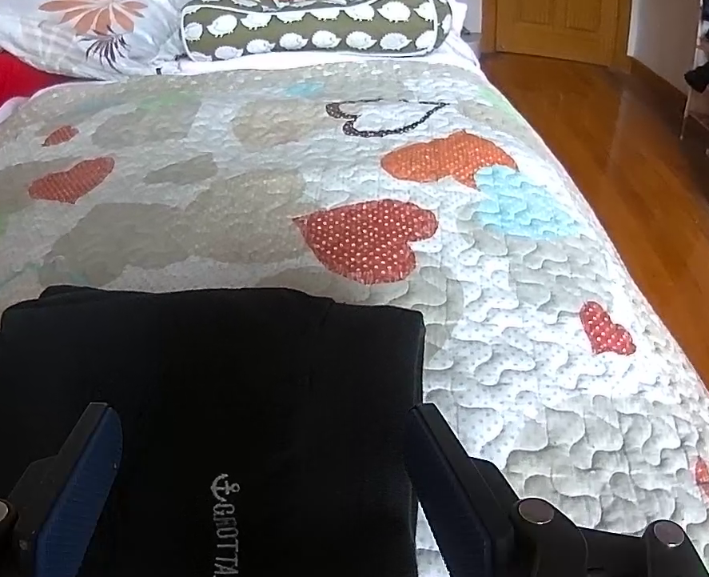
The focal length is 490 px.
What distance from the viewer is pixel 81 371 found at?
0.570ft

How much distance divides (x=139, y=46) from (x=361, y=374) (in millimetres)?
747

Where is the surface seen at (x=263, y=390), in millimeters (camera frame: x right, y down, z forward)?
(-31, 36, 168)

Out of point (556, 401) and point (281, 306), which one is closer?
point (281, 306)

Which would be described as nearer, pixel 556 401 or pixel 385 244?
pixel 556 401

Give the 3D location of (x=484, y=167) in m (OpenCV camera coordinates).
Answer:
(0.109, -0.096, 0.387)

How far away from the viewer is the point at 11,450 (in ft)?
0.48

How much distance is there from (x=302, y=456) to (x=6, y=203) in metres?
0.42

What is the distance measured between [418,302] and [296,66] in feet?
1.58

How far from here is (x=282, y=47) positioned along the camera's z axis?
0.67 m

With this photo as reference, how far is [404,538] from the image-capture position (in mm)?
141

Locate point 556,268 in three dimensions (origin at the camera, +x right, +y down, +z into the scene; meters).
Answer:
(0.136, -0.013, 0.309)

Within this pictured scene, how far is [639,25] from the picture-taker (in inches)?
91.01

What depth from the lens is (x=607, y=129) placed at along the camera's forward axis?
182.3 centimetres

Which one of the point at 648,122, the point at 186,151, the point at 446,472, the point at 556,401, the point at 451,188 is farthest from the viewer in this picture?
the point at 648,122

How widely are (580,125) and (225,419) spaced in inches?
82.32

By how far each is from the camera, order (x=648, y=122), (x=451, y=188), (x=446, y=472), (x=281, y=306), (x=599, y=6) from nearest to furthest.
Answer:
(x=446, y=472)
(x=281, y=306)
(x=451, y=188)
(x=648, y=122)
(x=599, y=6)

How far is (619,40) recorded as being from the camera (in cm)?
248.0

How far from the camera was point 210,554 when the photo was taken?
0.442 feet

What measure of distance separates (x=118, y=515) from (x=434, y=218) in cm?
27.2

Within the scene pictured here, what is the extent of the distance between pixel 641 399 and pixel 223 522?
0.731 feet

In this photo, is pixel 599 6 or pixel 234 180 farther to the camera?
pixel 599 6

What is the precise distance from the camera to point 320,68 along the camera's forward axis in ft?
2.05
